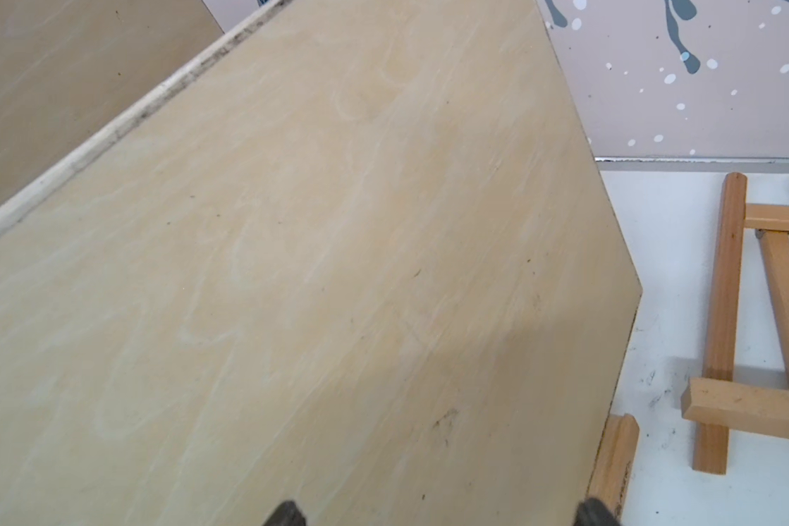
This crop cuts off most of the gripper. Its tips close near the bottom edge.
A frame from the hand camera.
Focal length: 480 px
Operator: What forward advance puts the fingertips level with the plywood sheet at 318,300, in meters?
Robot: 0.065 meters along the approach axis.
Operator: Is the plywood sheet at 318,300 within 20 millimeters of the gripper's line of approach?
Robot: Nope.
